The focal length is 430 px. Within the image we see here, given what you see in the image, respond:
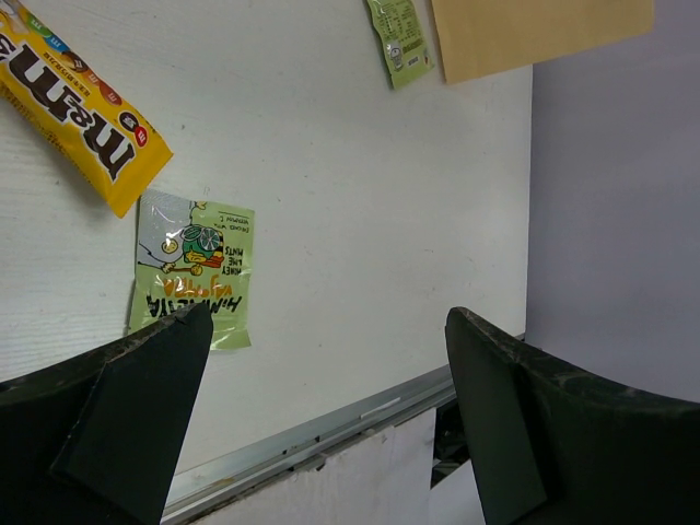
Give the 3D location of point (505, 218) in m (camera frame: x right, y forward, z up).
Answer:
(0.269, 0.702, 0.079)

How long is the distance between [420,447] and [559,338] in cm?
42.5

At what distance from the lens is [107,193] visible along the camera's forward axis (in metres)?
0.239

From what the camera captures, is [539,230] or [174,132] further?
[539,230]

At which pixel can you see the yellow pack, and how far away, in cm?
(81, 109), 22.7 cm

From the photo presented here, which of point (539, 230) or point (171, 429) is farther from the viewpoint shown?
point (539, 230)

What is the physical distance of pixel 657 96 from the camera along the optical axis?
2.264 ft

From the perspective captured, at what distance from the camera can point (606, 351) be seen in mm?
760

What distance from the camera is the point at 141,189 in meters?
0.265

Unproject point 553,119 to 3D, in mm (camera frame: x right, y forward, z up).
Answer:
(396, 794, 274)

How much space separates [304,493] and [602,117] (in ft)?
2.504

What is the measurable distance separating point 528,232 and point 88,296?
0.769 meters

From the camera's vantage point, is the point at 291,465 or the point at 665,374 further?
the point at 665,374

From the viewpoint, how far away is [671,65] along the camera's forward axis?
677 millimetres

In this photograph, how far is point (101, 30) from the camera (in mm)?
254

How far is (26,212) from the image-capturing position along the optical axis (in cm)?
23.2

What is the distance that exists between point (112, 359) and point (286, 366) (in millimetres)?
288

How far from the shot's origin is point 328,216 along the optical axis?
0.402 m
